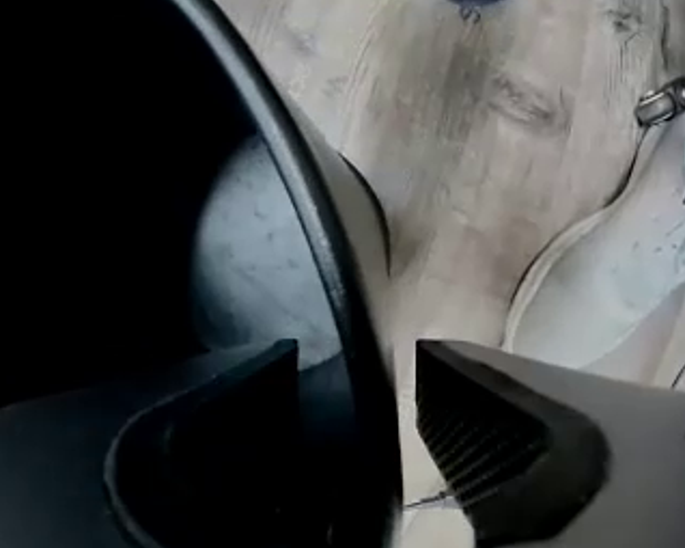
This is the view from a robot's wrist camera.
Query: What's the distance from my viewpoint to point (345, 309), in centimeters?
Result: Somewhere near 6.8cm.
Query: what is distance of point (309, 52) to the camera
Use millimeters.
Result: 258mm from the camera.
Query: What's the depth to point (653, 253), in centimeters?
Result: Roughly 17.9cm from the viewpoint.
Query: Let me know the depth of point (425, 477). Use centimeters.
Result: Approximately 33.1cm.
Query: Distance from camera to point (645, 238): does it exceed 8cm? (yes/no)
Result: Yes.
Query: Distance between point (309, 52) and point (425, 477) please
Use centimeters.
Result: Straight line: 44.6cm.
